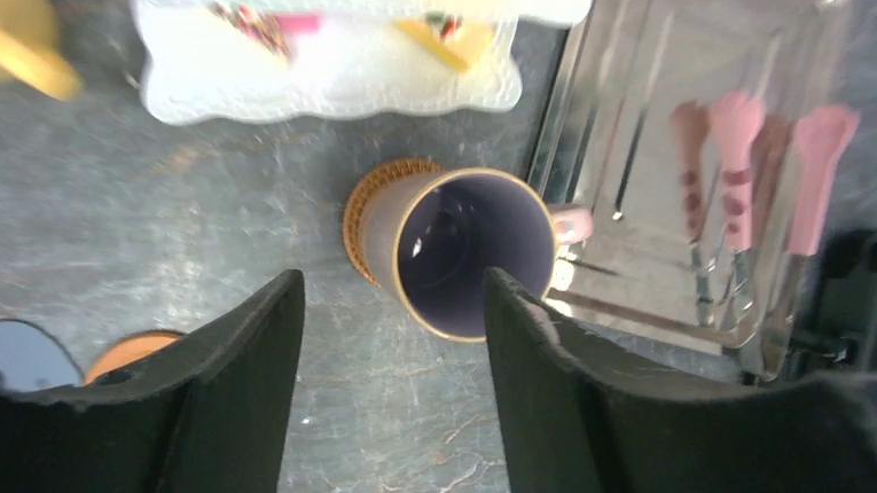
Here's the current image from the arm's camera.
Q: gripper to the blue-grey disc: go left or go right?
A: left
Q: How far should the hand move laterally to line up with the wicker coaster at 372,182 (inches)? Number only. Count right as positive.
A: -0.6
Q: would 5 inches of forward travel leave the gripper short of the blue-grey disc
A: no
